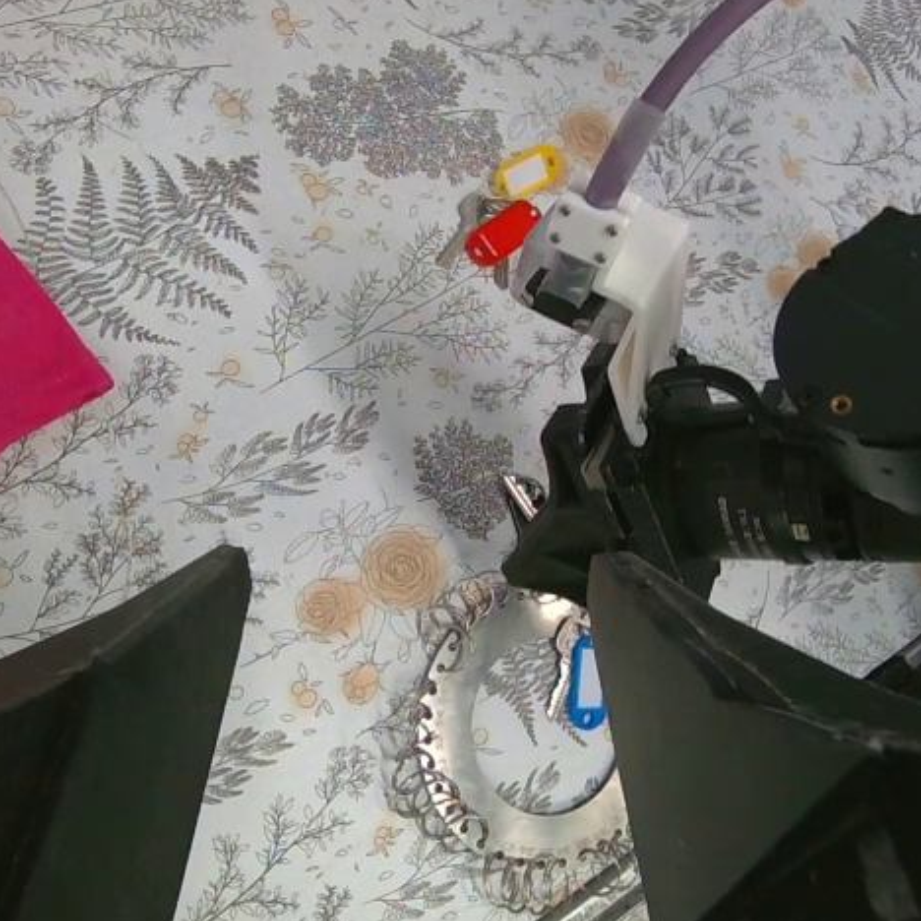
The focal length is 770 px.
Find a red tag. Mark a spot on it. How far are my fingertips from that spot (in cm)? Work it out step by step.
Where the fingertips would meet: at (414, 566), depth ≈ 14.9 cm
Red tag: at (504, 233), depth ≈ 42.0 cm
Ahead = object depth - fingertip depth = 42.0 - 14.9 = 27.1 cm
Right of the fingertips ≈ 4.3 cm
Down from the fingertips ≈ -14.9 cm
Distance = √(ahead² + right² + down²) = √(27.1² + 4.3² + (-14.9)²) = 31.2 cm
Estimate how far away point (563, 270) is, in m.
0.226
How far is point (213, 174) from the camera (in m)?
0.381
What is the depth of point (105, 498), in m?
0.337
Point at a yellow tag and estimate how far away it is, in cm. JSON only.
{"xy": [522, 176], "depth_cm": 43.4}
